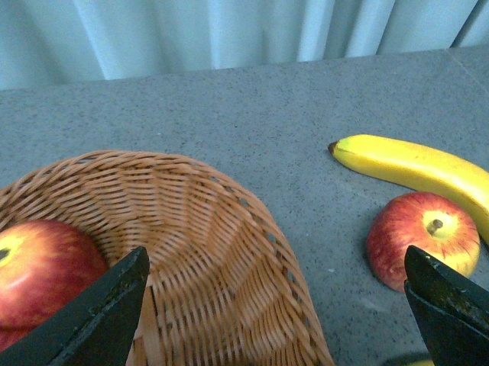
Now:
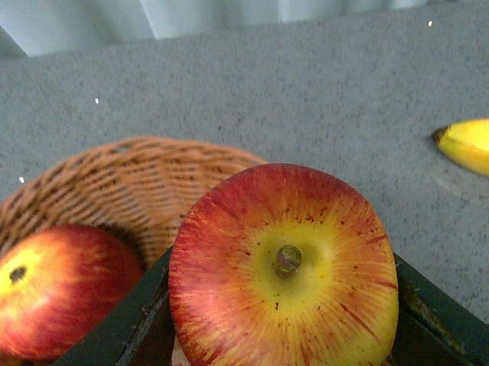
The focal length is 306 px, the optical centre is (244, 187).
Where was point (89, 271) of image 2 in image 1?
[65, 250]
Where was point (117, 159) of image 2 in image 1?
[81, 169]
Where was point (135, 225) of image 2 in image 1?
[95, 228]
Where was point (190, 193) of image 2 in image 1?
[145, 194]
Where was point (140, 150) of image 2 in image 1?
[101, 160]
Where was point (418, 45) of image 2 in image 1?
[317, 87]
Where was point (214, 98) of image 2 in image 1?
[160, 127]
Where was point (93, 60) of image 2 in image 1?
[46, 97]
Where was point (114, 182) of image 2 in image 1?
[78, 188]
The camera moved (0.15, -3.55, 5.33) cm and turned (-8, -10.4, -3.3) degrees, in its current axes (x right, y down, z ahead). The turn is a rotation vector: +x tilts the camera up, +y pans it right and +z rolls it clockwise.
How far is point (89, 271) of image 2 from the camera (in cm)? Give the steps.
Same point in image 1: (65, 250)
Lens distortion: small
Corrected for the turn = (65, 250) rotated by (8, 10.4, 3.3) degrees = (133, 195)
Disparity in y = 195 - 271 = -76 px
Pixels from centre = 195 - 187 = 8 px
Depth = (focal length * move down - pixels from centre * move ahead) / disparity = (306 * (-3.55) - 8 * 5.33) / (-76) = (-1086.3 - 42.64) / (-76) = -1128.94 / (-76) = 14.9 cm
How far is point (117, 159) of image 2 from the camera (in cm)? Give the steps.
Same point in image 1: (81, 169)
Lens distortion: small
Corrected for the turn = (81, 169) rotated by (8, 10.4, 3.3) degrees = (147, 121)
Disparity in y = 121 - 159 = -38 px
Pixels from centre = 121 - 187 = -66 px
Depth = (focal length * move down - pixels from centre * move ahead) / disparity = (306 * (-3.55) - (-66) * 5.33) / (-38) = (-1086.3 - (-351.78)) / (-38) = -734.52 / (-38) = 19.3 cm
